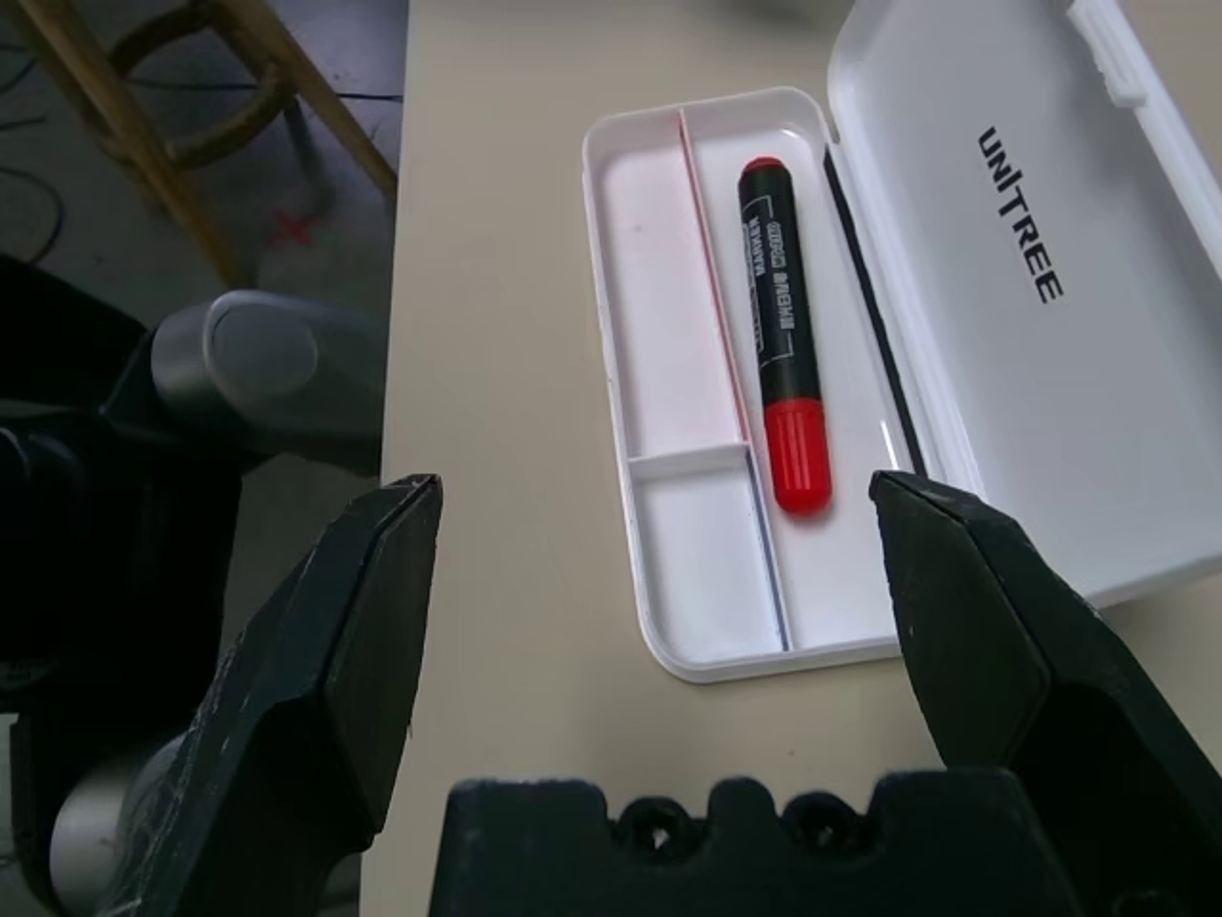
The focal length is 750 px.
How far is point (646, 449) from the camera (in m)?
0.235
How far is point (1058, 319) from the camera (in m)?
0.176
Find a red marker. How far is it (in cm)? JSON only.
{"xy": [799, 457], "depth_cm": 21.7}
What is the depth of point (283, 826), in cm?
7.5
